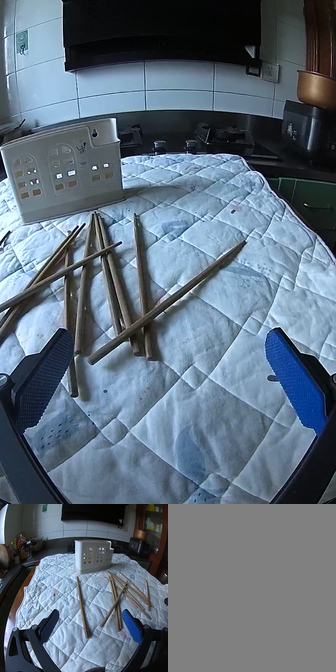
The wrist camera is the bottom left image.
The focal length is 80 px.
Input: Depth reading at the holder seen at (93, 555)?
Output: It's about 31.7 cm away.
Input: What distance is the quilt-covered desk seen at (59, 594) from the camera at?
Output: I'd estimate 25.8 cm.
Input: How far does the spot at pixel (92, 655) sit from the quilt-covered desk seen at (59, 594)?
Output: Around 20.7 cm, point to point.
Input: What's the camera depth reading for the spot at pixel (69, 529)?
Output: Around 88.1 cm.
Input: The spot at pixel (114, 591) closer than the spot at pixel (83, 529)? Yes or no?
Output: Yes.
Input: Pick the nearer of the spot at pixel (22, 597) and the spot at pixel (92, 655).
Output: The spot at pixel (92, 655), it seems.
